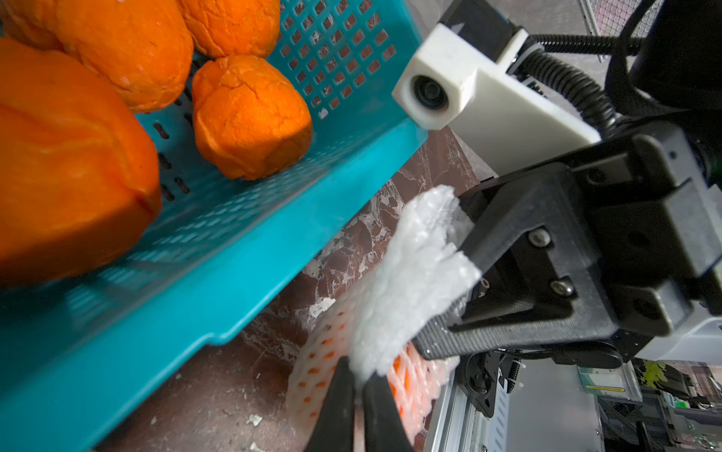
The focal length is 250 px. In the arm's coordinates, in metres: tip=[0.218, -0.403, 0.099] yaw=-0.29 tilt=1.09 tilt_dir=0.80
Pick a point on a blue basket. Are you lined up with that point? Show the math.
Blue basket: at (99, 333)
Where the gripper would land, going straight down: (265, 361)
Gap right in the image ≈ -0.074 m
Gap up in the image ≈ 0.008 m
Image right, in the arm's axes = (cos(yaw), sin(yaw)) = (cos(-0.29), sin(-0.29)) = (0.958, -0.286)
Image up, in the arm's axes = (-sin(yaw), cos(yaw)) = (0.286, 0.958)
Move = gap right × image right + gap up × image up = -0.074 × (0.958, -0.286) + 0.008 × (0.286, 0.958) = (-0.069, 0.029) m
New position = tip + move = (0.218, -0.403) + (-0.069, 0.029) = (0.149, -0.374) m
Length of the move = √((-0.069)² + 0.029²) = 0.075 m
Lined up (within 0.02 m)? 0.075 ≥ 0.02, so no
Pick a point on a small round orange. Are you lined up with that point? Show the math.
Small round orange: at (234, 27)
Where the gripper would land, going straight down: (265, 361)
Gap right in the image ≈ -0.067 m
Gap up in the image ≈ 0.163 m
Image right, in the arm's axes = (cos(yaw), sin(yaw)) = (cos(-0.29), sin(-0.29)) = (0.958, -0.286)
Image up, in the arm's axes = (-sin(yaw), cos(yaw)) = (0.286, 0.958)
Move = gap right × image right + gap up × image up = -0.067 × (0.958, -0.286) + 0.163 × (0.286, 0.958) = (-0.018, 0.175) m
New position = tip + move = (0.218, -0.403) + (-0.018, 0.175) = (0.200, -0.228) m
Length of the move = √((-0.018)² + 0.175²) = 0.176 m
Lined up (within 0.02 m)? 0.176 ≥ 0.02, so no
